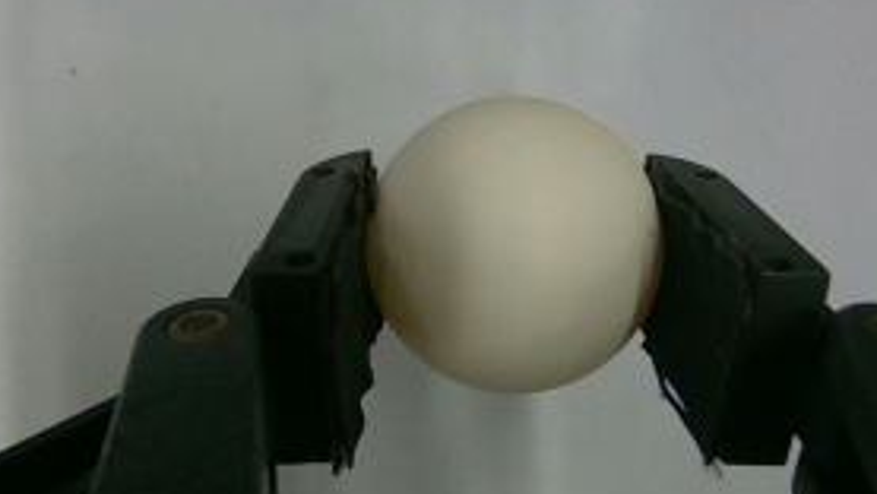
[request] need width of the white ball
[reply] ~3.4 cm
